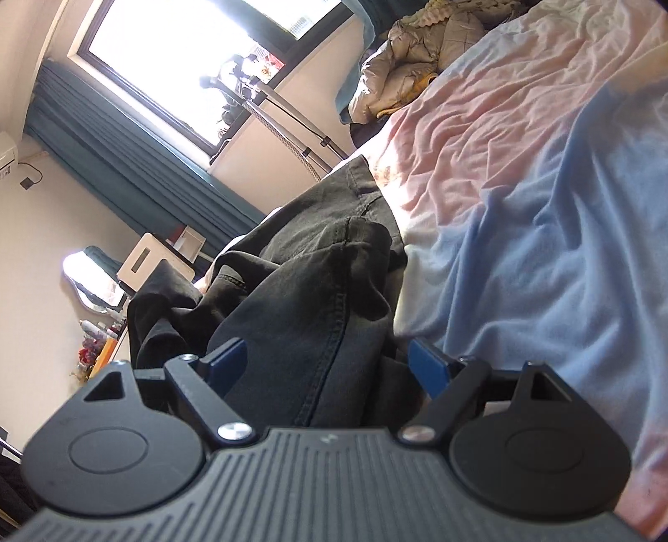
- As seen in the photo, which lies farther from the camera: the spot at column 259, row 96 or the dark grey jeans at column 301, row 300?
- The spot at column 259, row 96, I'd say.
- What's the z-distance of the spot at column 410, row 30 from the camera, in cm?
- That's 81.2 centimeters.
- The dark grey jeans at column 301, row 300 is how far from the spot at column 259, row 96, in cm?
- Close to 137.3 centimeters.
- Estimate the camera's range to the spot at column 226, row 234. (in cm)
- It's about 188.3 centimeters away.
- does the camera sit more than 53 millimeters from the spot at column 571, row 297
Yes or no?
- yes
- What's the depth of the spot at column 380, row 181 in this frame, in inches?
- Somewhere near 14.9 inches.
